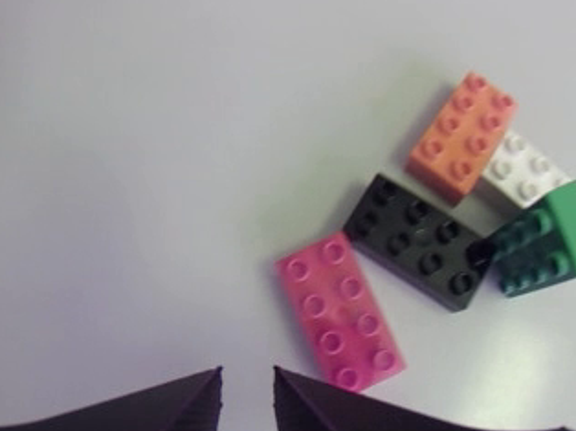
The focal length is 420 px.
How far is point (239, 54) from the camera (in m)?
0.22
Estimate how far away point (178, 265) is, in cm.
19.9
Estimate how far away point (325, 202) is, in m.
0.19
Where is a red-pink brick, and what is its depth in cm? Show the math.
Pixel: (338, 312)
Edges: (306, 247), (370, 385)
Span in pixels = √((370 - 306)² + (385 - 247)²) = 152 px
Physical span ≈ 6.2 cm
Depth = focal length × physical span / span in pixels = 420 × 6.2 / 152 = 17.1 cm
